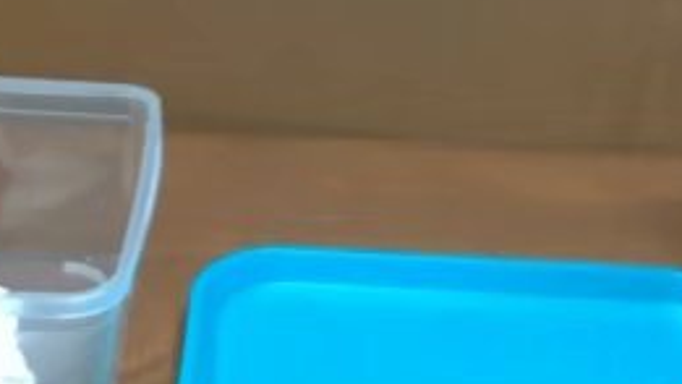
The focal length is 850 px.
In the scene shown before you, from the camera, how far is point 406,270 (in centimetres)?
46.8

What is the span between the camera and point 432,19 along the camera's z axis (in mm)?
598

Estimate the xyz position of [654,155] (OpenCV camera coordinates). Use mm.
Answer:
(237, -29, 673)

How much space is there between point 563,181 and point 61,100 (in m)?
0.364

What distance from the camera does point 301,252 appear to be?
1.513 feet

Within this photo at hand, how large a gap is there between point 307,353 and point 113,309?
151 mm

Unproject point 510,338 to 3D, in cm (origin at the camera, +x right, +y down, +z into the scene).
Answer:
(8.4, 7.3, 44.2)

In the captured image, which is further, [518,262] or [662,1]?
[662,1]

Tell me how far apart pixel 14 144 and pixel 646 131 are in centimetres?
46.5

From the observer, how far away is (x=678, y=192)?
0.623 meters

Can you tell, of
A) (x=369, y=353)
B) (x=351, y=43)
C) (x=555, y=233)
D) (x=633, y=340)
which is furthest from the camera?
(x=351, y=43)

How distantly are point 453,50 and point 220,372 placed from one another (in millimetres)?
317

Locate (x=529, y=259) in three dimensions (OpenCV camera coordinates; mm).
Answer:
(110, 39, 519)

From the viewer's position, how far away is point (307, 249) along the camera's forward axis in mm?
462

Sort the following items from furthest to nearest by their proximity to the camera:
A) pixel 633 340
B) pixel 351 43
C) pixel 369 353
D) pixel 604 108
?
1. pixel 604 108
2. pixel 351 43
3. pixel 633 340
4. pixel 369 353

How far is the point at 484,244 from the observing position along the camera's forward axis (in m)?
0.528

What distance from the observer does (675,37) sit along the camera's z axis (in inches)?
24.64

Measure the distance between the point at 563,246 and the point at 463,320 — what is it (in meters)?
0.117

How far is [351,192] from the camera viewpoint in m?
0.567

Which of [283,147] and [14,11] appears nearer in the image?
[14,11]

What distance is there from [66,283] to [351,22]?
273 millimetres

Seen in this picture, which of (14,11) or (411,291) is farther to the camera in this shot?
(14,11)

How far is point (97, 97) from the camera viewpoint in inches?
16.05
